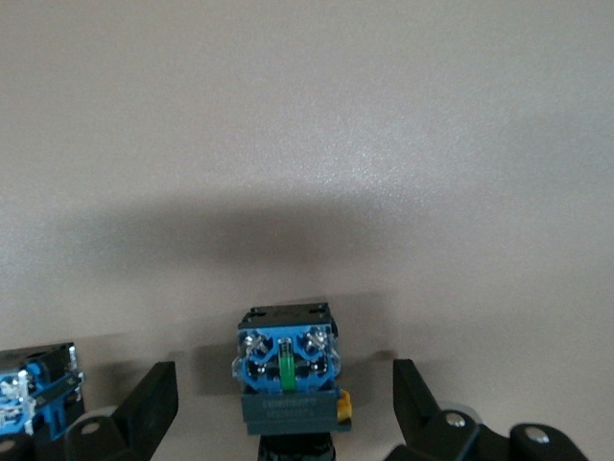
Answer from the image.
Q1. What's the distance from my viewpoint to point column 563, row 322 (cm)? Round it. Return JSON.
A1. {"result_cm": 15}

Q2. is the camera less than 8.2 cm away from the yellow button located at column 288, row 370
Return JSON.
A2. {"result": false}

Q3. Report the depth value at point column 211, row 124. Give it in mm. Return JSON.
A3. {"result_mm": 147}

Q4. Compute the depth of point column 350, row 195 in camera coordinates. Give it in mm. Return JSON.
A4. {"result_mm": 149}

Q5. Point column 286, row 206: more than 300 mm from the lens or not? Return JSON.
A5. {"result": false}

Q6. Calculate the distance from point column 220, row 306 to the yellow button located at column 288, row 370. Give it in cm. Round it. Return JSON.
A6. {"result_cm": 4}

